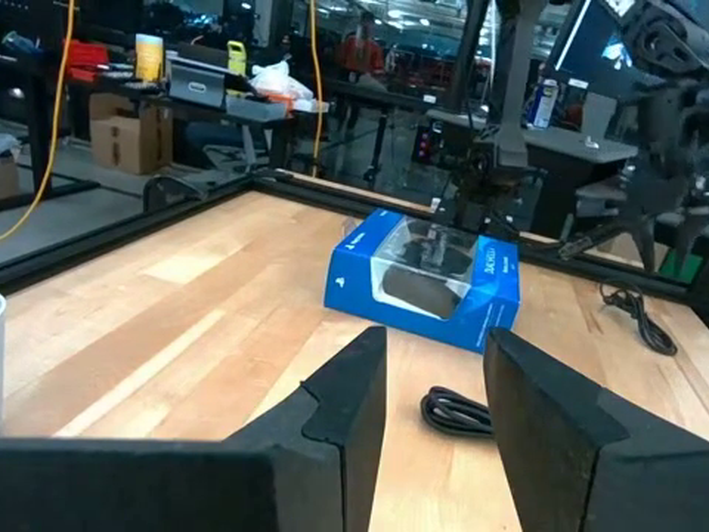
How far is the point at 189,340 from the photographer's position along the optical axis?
402 mm

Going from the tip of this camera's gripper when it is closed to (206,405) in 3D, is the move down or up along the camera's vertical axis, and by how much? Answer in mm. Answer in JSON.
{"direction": "down", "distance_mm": 76}

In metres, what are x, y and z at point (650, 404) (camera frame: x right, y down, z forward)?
(0.270, 0.126, 0.414)

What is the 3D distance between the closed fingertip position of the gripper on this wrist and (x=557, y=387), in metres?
0.038

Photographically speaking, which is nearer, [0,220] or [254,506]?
[254,506]

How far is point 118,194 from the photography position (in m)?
3.070

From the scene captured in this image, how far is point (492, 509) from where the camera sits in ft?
0.937

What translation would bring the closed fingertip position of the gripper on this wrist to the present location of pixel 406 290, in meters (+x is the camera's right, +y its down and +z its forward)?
(0.034, 0.004, 0.354)

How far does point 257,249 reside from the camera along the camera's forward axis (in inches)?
23.46

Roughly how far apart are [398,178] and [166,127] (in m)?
1.644

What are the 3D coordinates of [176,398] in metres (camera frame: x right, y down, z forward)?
(-0.122, 0.091, 0.337)

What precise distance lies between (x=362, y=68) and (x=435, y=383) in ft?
10.750

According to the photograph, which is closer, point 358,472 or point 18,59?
point 358,472

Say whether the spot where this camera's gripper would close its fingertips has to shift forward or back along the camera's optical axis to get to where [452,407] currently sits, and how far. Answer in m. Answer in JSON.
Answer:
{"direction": "forward", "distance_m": 0.241}

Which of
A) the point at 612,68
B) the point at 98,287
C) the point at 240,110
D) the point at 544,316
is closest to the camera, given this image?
the point at 98,287

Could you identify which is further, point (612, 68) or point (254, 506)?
point (612, 68)

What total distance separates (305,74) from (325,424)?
10.797 feet

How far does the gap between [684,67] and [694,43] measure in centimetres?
2.5

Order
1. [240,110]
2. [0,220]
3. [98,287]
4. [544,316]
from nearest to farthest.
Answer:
[98,287], [544,316], [240,110], [0,220]

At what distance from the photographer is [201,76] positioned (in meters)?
2.126

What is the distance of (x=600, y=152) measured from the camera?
1.075 m

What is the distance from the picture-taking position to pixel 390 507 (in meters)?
0.278

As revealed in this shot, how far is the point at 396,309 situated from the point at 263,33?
128.64 inches

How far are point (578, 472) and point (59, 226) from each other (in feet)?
9.576

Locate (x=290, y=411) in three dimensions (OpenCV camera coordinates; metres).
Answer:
(-0.009, 0.021, 0.068)

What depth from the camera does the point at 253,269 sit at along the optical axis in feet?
1.778

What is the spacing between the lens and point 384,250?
1.595 feet
